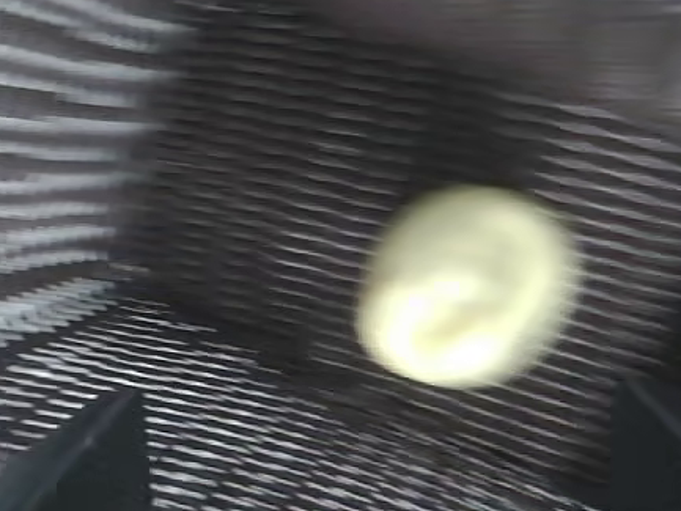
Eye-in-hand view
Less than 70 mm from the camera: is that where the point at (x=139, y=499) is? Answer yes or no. No
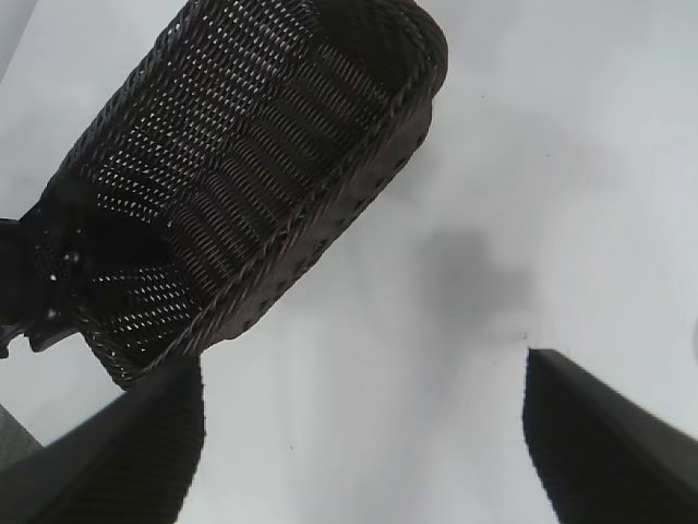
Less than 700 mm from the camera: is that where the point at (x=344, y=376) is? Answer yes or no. Yes
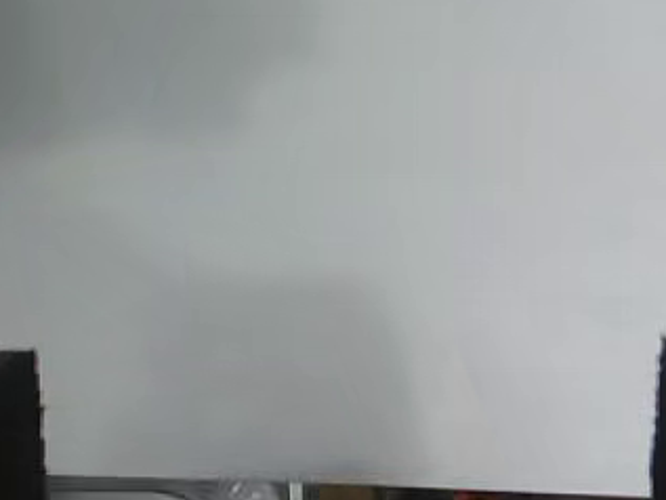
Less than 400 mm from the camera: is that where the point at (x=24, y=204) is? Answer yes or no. Yes
